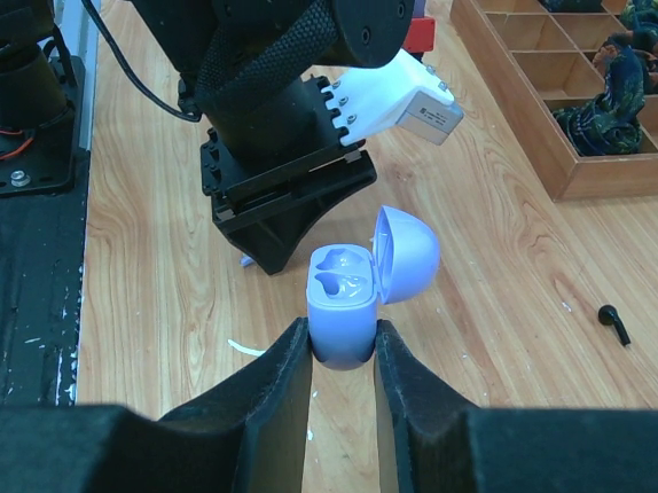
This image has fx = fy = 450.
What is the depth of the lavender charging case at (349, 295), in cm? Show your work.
Physical span ≈ 4.6 cm
Edge pixels: (312, 341), (413, 217)
Span in pixels = sqrt((413 - 312)^2 + (341 - 217)^2) = 160 px
Distance = focal length * physical span / span in pixels = 450 * 4.6 / 160 = 12.9 cm
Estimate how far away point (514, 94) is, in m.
0.462
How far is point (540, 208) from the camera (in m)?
0.409
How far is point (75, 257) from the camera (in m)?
0.337
